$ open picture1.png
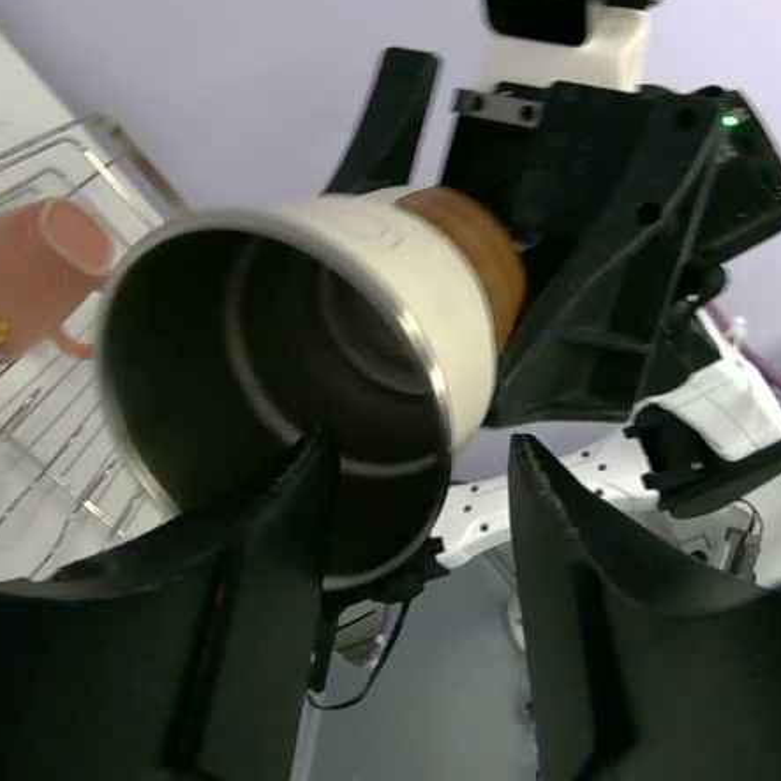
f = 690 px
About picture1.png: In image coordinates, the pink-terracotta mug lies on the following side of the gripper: left.
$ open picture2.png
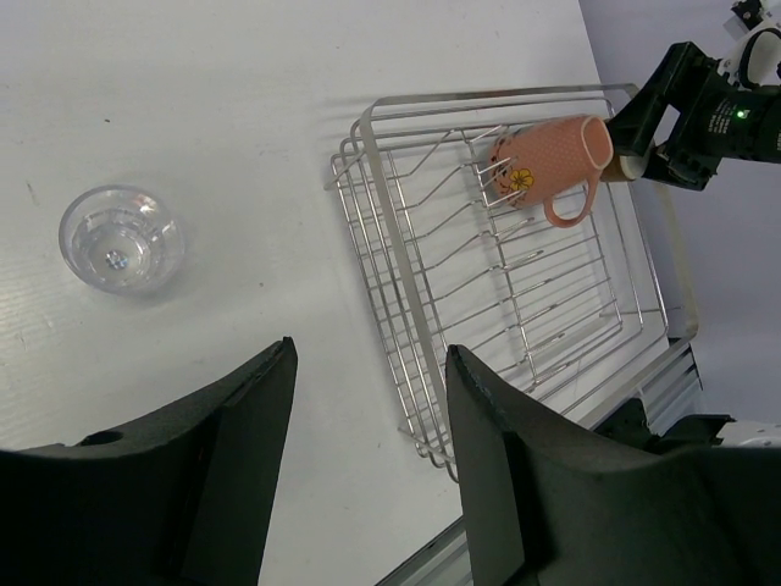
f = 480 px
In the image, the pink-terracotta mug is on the right.
